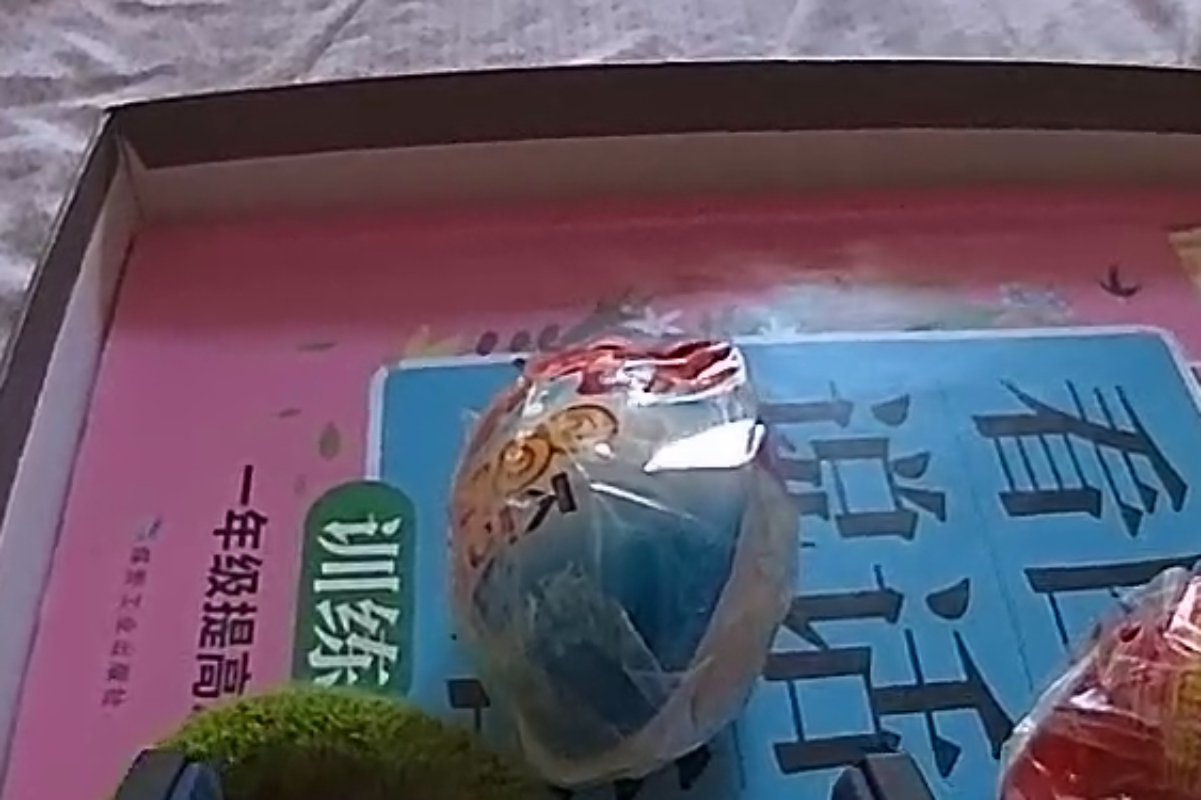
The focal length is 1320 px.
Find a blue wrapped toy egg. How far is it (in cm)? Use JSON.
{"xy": [626, 557], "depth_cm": 16.2}
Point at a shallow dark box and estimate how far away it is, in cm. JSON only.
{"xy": [732, 99], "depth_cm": 28.5}
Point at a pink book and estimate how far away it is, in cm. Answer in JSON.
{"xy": [263, 344], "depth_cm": 26.3}
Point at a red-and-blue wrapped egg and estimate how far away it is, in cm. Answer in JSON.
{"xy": [1180, 771], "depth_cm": 15.3}
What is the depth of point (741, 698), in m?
0.174
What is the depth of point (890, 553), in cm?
22.3
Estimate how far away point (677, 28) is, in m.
0.345
